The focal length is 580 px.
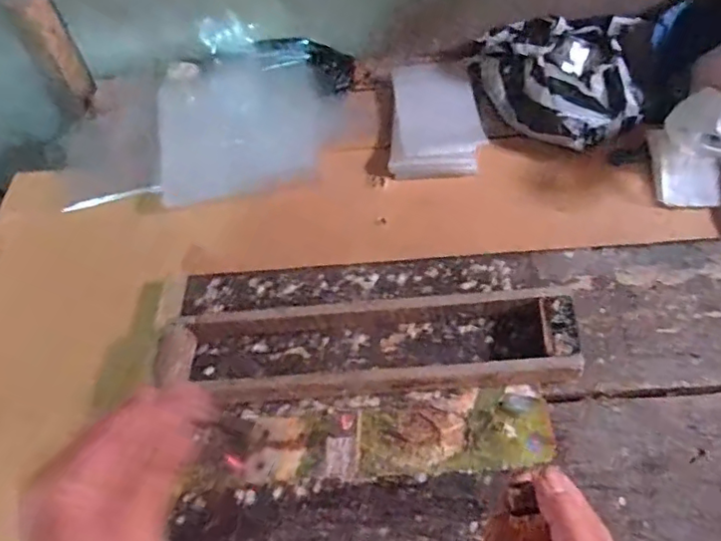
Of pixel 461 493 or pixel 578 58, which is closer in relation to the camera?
pixel 461 493

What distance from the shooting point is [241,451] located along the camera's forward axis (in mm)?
612

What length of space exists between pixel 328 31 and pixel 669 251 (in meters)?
0.590

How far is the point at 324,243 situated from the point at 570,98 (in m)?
0.374

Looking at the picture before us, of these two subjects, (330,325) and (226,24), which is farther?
(226,24)

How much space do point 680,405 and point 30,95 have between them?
128.1 centimetres

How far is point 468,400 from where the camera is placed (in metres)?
0.581

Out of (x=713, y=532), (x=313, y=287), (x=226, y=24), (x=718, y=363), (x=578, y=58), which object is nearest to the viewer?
(x=713, y=532)

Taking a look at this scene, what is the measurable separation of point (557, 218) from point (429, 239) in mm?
165

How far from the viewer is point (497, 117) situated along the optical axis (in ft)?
2.607

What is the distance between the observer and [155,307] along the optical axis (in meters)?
0.717

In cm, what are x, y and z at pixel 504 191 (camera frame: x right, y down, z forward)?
(19.0, -10.3, 73.7)

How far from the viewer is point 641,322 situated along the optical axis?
58.8 centimetres

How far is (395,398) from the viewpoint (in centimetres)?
59.9

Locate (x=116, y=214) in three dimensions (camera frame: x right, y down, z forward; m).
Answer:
(-0.316, -0.076, 0.810)

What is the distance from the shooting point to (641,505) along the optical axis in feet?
1.678

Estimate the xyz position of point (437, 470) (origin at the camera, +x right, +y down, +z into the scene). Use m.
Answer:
(0.076, 0.189, 0.561)

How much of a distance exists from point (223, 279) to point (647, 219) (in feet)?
1.730

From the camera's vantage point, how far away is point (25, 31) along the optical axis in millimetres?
880

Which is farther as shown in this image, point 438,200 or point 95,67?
point 95,67

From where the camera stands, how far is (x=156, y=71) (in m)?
0.929

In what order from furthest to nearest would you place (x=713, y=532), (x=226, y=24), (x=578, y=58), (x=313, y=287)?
(x=226, y=24) > (x=578, y=58) > (x=313, y=287) > (x=713, y=532)
